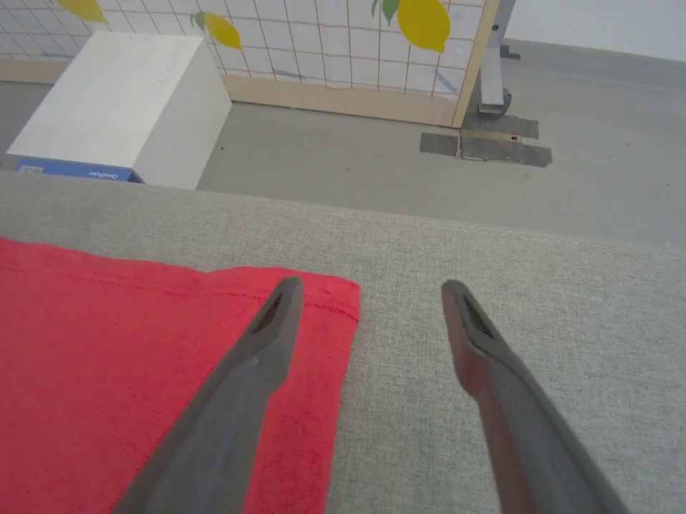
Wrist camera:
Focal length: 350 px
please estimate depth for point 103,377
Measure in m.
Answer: Around 0.168 meters.
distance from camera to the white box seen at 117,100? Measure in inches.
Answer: 22.3 inches.
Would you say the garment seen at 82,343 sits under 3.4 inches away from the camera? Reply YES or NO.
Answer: NO
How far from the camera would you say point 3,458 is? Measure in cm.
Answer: Its depth is about 15.3 centimeters.
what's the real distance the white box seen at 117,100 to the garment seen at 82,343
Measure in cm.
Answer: About 53.7 centimeters, straight-line.
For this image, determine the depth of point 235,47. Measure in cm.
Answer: 62.4 centimeters or so.
